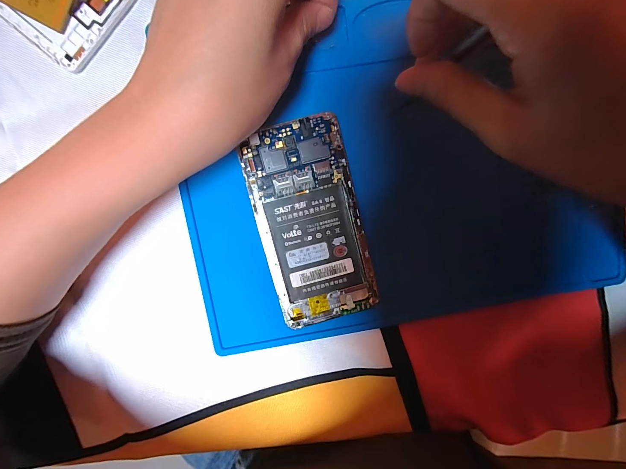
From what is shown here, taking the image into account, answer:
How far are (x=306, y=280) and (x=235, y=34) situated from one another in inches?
5.81

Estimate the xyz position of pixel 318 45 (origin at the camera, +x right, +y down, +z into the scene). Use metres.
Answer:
(0.003, -0.126, 0.191)

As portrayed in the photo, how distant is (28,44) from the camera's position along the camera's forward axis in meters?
0.174

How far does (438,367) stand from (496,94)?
0.192m

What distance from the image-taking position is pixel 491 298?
231 mm

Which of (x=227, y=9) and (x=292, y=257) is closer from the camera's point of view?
(x=227, y=9)

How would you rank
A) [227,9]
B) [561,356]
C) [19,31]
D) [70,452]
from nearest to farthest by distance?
[227,9] → [19,31] → [70,452] → [561,356]

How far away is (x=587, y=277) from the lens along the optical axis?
0.229m

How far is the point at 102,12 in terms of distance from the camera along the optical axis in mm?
176

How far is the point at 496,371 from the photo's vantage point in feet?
0.759

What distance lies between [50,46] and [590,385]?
0.470m

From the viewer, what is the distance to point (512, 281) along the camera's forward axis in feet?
0.757

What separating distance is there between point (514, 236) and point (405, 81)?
0.517 feet

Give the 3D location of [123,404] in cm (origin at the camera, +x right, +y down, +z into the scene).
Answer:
(-14.3, 12.8, 21.3)

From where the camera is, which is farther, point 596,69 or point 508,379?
point 508,379

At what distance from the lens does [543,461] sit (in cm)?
59.4

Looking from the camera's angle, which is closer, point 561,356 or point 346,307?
point 346,307

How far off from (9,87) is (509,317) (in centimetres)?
39.0

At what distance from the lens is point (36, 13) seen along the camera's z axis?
170mm

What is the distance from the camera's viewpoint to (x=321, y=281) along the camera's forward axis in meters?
0.207

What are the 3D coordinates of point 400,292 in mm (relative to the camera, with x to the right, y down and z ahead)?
(67, 44, 222)

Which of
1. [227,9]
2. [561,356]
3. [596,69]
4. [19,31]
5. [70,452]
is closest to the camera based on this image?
[596,69]

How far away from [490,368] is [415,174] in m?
0.165
